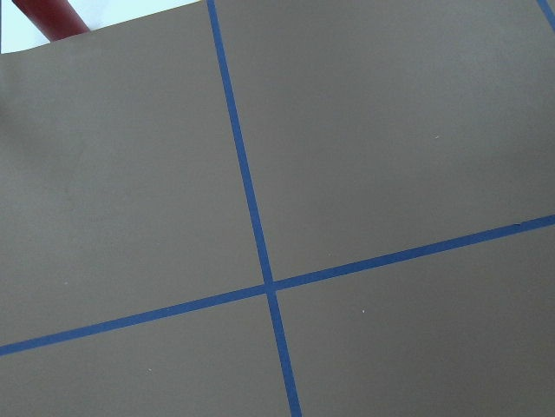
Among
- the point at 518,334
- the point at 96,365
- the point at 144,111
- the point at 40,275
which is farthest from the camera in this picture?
the point at 144,111

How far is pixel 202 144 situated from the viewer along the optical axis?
49.2 cm

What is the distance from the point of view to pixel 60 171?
50.5 centimetres

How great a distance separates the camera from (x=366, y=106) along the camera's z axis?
48.1 cm

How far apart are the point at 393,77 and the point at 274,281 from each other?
282mm

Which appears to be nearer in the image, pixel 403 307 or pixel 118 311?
pixel 403 307

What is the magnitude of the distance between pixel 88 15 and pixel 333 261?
0.625 metres

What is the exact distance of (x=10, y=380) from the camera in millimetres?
440

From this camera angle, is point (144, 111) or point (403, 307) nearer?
point (403, 307)

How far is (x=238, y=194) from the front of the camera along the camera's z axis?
1.539ft

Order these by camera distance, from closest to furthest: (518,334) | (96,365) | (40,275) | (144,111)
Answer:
(518,334) < (96,365) < (40,275) < (144,111)

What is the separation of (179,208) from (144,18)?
0.941 ft

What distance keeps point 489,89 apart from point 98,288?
0.507m

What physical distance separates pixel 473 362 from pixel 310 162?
10.51 inches

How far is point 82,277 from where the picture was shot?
463mm

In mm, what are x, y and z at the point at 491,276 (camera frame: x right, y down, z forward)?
(219, 68, 412)

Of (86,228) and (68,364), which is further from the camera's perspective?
(86,228)

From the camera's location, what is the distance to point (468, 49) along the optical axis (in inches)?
19.15

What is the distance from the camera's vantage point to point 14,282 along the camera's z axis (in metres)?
0.471

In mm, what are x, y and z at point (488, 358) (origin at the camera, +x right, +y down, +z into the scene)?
(206, 144, 391)

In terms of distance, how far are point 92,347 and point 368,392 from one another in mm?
297

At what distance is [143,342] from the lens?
43.4 cm

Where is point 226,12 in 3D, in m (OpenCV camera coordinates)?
(-0.069, -0.267, 0.544)
